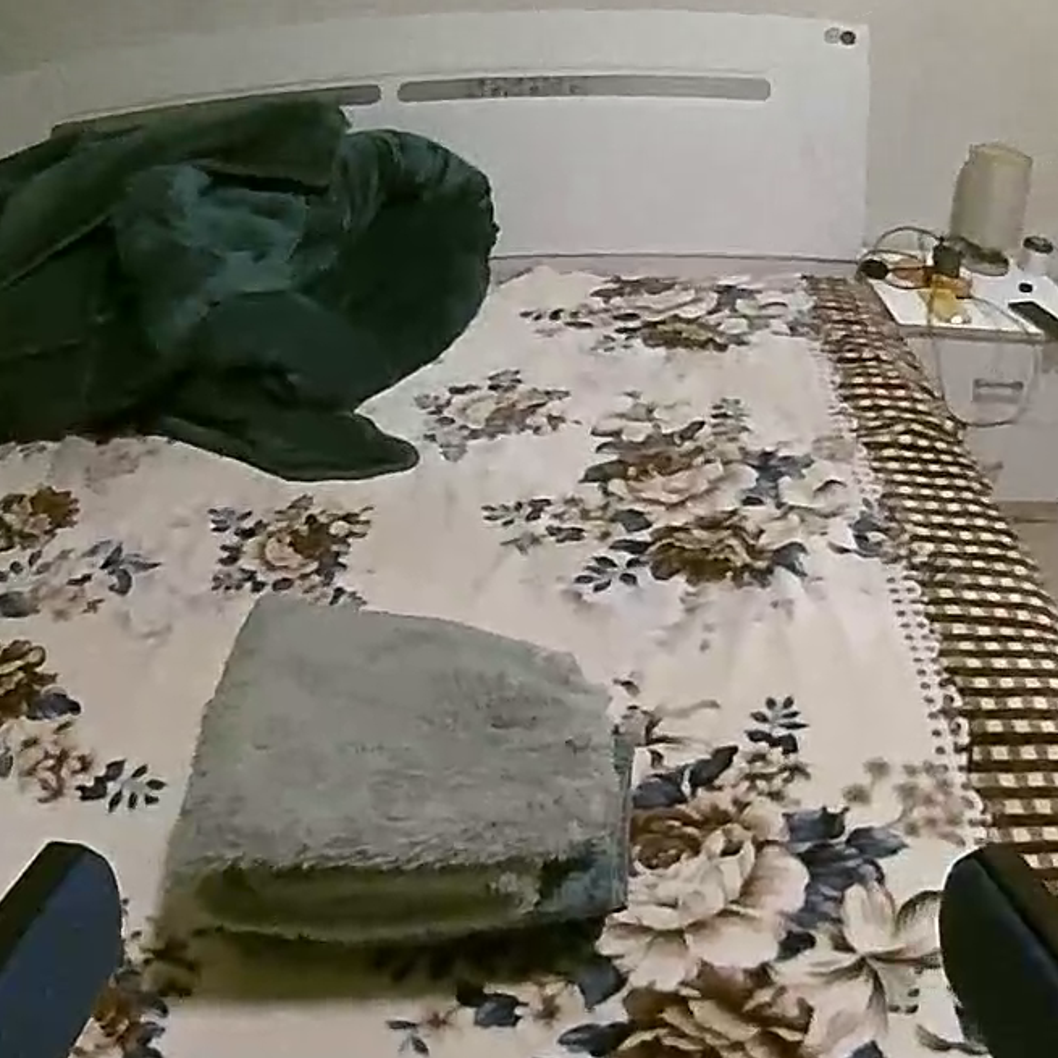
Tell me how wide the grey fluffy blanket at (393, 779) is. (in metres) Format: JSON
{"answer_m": 0.284}

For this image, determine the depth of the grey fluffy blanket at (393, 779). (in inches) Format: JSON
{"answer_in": 24.7}

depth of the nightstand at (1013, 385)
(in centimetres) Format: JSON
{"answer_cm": 151.5}

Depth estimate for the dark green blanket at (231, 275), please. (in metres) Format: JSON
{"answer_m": 1.242}

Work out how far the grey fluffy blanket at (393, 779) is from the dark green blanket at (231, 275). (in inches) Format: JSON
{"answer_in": 33.6}

